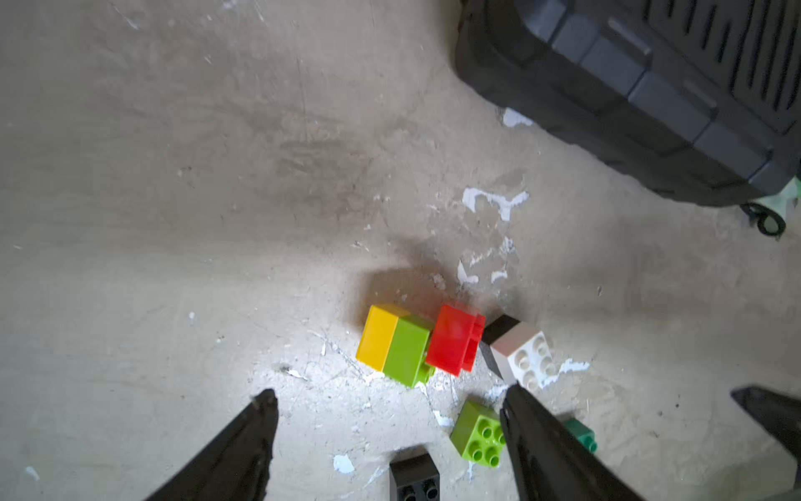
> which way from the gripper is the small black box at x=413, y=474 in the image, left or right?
Right
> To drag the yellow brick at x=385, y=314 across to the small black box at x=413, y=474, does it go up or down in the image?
Down
